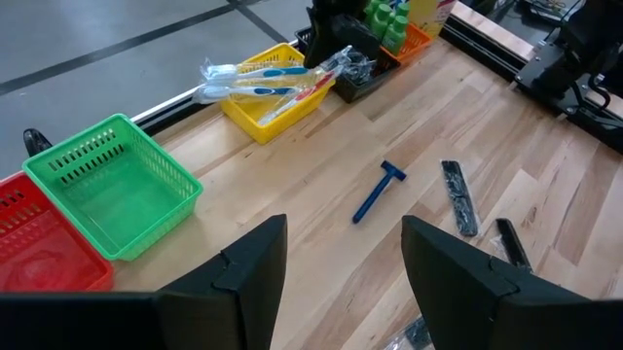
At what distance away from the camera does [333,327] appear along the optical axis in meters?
0.344

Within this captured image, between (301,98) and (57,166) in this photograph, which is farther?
(301,98)

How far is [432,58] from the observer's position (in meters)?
0.648

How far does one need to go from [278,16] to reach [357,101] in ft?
6.034

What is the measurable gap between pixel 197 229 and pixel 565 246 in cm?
51.3

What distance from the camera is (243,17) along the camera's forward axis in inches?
79.39

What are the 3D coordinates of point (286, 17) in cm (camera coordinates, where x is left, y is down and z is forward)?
(18.0, -107.5, 209.8)

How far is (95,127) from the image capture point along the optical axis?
360 mm

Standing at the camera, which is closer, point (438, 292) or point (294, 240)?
point (438, 292)

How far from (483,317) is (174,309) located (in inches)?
2.18

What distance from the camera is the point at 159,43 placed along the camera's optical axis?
174.3 cm

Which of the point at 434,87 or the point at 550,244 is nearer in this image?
the point at 550,244

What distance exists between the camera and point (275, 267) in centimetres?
8.8

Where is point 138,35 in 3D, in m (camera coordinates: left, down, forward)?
(0.981, -0.799, 1.752)

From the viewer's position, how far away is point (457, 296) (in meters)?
0.069

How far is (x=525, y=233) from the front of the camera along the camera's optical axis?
1.489 ft

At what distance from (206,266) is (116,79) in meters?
1.841

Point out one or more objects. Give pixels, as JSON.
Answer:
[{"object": "green mesh bin", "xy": [185, 185]}]
